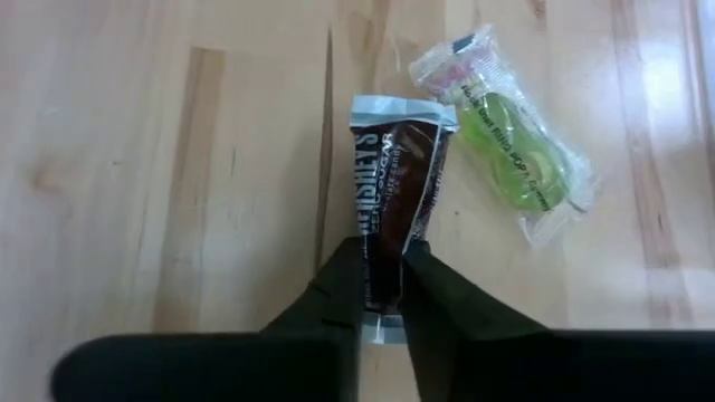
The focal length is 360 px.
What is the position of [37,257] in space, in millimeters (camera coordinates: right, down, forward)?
(-85, 15, 96)

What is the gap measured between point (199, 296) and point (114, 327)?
0.022 meters

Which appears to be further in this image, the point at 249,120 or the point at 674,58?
the point at 674,58

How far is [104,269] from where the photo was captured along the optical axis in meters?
0.098

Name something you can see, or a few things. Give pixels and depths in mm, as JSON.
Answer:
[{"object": "dark brown candy bar", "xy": [393, 212], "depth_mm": 97}, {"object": "green candy", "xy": [508, 139], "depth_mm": 120}]

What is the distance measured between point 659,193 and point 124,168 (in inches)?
7.43

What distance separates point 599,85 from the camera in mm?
144

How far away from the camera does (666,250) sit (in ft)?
0.448

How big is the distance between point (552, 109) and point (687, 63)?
75mm

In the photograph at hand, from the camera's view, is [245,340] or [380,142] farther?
[380,142]

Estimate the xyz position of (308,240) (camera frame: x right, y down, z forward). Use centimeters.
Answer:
(-1.4, 1.2, 11.1)

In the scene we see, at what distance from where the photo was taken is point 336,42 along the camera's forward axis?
0.125 metres

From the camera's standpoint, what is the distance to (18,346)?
9.2 centimetres

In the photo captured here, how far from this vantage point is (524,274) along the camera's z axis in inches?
4.85

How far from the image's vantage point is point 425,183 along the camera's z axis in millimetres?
98

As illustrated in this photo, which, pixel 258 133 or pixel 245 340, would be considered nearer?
pixel 245 340

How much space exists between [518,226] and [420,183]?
0.050 m

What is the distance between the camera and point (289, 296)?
10.7cm
